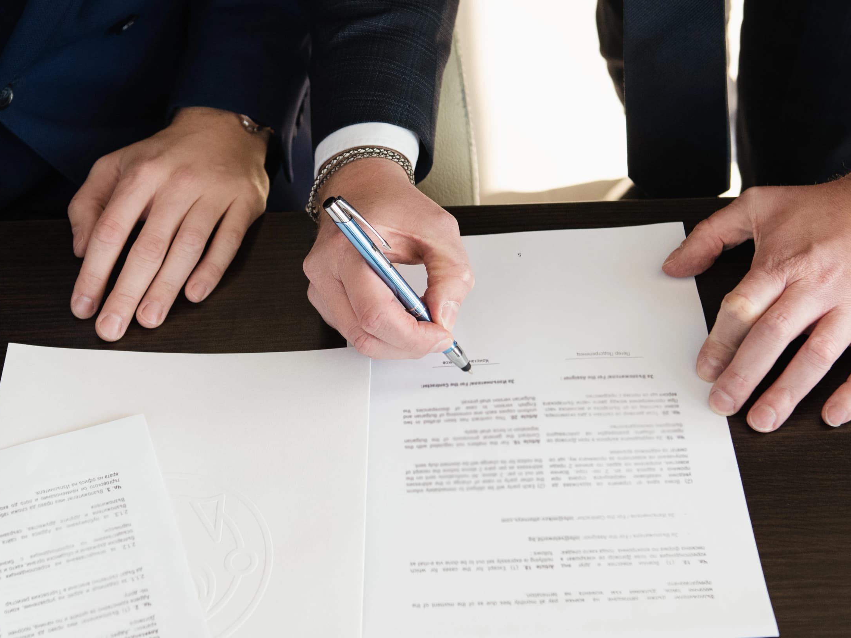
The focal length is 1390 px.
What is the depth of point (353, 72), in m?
0.903
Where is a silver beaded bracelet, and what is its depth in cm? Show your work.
Location: (350, 159)
Edges: (307, 195), (399, 150)
Size in the image = √((399 - 307)² + (195 - 150)²) = 102 px
Physical size ≈ 6.5 cm
Depth = focal length · physical size / size in the image = 1390 · 6.5 / 102 = 88.6 cm
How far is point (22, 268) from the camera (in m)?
0.860
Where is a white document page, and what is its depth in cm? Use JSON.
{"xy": [559, 464], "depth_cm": 71.9}
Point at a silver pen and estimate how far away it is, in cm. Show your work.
Location: (384, 266)
Edges: (330, 198), (466, 371)
Size in the image = √((466 - 330)² + (371 - 198)²) = 220 px
Physical size ≈ 11.9 cm
Depth = focal length · physical size / size in the image = 1390 · 11.9 / 220 = 75.2 cm
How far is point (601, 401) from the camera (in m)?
0.742
